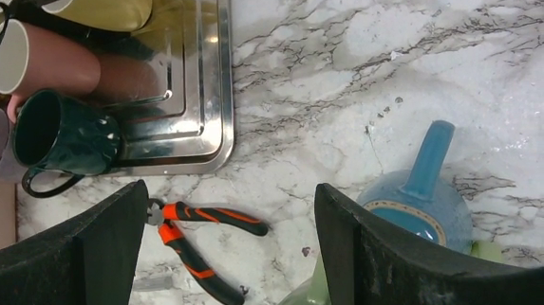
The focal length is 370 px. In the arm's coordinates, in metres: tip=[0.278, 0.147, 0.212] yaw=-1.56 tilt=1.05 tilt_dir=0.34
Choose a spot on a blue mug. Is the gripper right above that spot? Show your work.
Blue mug: pixel (414, 198)
Going straight down, the gripper lands at: (352, 183)
Offset right in the image: about 0.057 m
Offset up in the image: about -0.008 m
Image right, in the arm's axes = (cos(yaw), sin(yaw)) = (cos(-1.56), sin(-1.56)) = (0.011, -1.000)
Image up, in the arm's axes = (-sin(yaw), cos(yaw)) = (1.000, 0.011)
Move = offset right * image right + offset up * image up = 0.057 * (0.011, -1.000) + (-0.008) * (1.000, 0.011) = (-0.007, -0.057) m
Goal = tip + move = (0.278, 0.147) + (-0.007, -0.057) = (0.271, 0.090) m
Distance to move = sqrt((-0.007)^2 + (-0.057)^2) = 0.057 m
Lined up (within 0.02 m)? 0.057 >= 0.02, so no
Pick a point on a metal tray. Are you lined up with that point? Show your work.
Metal tray: pixel (178, 121)
Going straight down, the gripper lands at: (352, 183)
Offset right in the image: about -0.188 m
Offset up in the image: about 0.070 m
Image right, in the arm's axes = (cos(yaw), sin(yaw)) = (cos(-1.56), sin(-1.56)) = (0.011, -1.000)
Image up, in the arm's axes = (-sin(yaw), cos(yaw)) = (1.000, 0.011)
Move = offset right * image right + offset up * image up = -0.188 * (0.011, -1.000) + 0.070 * (1.000, 0.011) = (0.068, 0.189) m
Goal = tip + move = (0.278, 0.147) + (0.068, 0.189) = (0.346, 0.336) m
Distance to move = sqrt(0.068^2 + 0.189^2) = 0.201 m
Lined up (within 0.02 m)? 0.201 >= 0.02, so no
